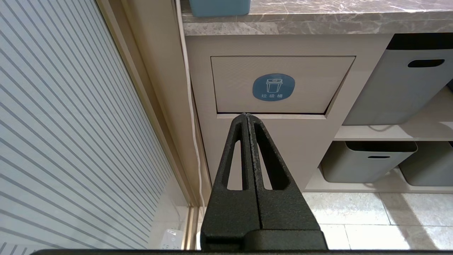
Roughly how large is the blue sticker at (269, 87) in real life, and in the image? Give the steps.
Real span ≈ 10.1 cm
Endpoints: (252, 87), (294, 87)
Span in pixels = 294 - 252 = 42 px
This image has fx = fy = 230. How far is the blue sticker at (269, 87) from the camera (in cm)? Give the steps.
Distance from the camera = focal length * real span / span in pixels = 230 * 10.1 / 42 = 55.3 cm
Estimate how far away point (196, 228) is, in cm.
100.3
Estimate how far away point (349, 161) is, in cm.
89.4
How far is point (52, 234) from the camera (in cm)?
25.3
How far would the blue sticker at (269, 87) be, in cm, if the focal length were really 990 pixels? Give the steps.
Distance from the camera = focal length * real span / span in pixels = 990 * 10.1 / 42 = 238.1 cm
